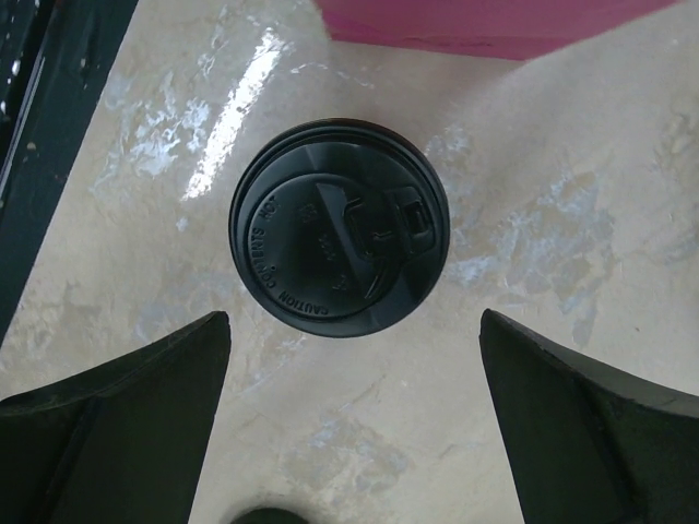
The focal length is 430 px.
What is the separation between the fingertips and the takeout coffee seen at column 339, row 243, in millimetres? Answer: 32 millimetres
